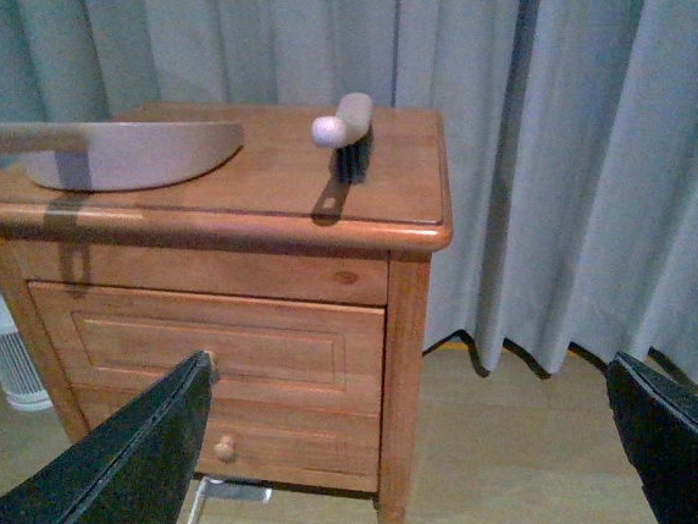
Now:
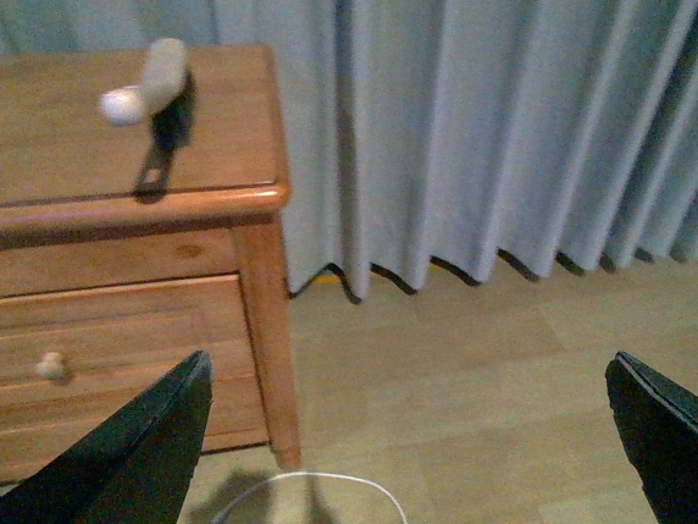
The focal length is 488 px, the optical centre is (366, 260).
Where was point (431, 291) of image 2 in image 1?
[566, 379]
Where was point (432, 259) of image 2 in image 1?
[572, 345]
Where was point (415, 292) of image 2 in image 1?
[548, 377]
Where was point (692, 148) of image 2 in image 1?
out of view
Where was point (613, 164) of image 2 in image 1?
out of view
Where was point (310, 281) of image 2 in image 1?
[437, 344]
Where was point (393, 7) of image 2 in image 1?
[567, 86]
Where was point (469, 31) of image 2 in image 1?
[646, 113]
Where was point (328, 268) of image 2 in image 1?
[458, 334]
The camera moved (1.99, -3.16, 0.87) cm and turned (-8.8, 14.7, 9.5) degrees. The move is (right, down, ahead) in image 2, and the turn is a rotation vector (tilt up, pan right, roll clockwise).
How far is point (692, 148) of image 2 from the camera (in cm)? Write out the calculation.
Match in image 1: out of view, so can't triangulate
Estimated depth ≈ 91.8 cm
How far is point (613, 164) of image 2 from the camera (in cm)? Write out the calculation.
Match in image 1: out of view, so can't triangulate
Estimated depth ≈ 90.1 cm
